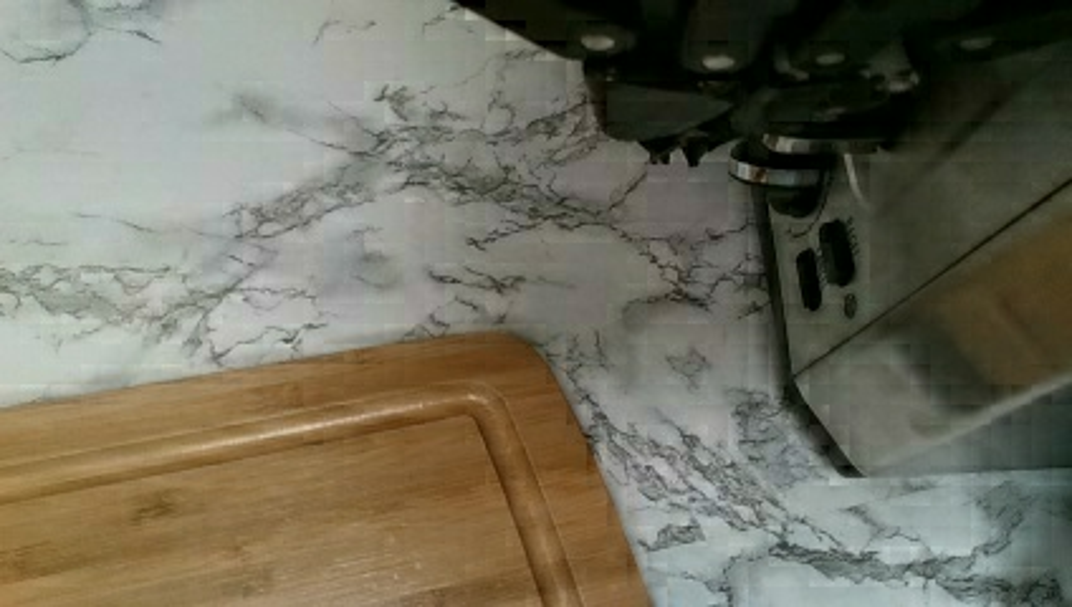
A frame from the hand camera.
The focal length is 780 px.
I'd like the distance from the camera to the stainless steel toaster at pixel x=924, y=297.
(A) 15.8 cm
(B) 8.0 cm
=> A
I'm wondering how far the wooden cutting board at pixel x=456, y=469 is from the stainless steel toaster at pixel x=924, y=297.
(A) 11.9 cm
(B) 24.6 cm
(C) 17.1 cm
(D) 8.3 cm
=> A
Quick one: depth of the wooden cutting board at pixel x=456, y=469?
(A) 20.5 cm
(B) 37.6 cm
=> A
